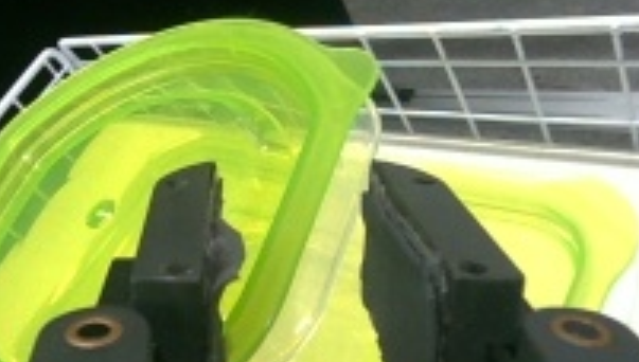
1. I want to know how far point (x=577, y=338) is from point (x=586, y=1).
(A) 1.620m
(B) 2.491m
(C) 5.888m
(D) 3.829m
(A) 1.620m
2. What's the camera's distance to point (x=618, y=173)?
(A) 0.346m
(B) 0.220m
(B) 0.220m
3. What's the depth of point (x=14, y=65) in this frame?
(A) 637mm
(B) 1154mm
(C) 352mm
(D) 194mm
(B) 1154mm
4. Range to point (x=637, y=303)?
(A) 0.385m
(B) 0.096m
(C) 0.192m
(C) 0.192m
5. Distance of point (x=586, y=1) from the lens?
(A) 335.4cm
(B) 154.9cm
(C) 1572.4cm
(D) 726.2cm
(B) 154.9cm
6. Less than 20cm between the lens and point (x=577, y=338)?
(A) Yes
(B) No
(A) Yes
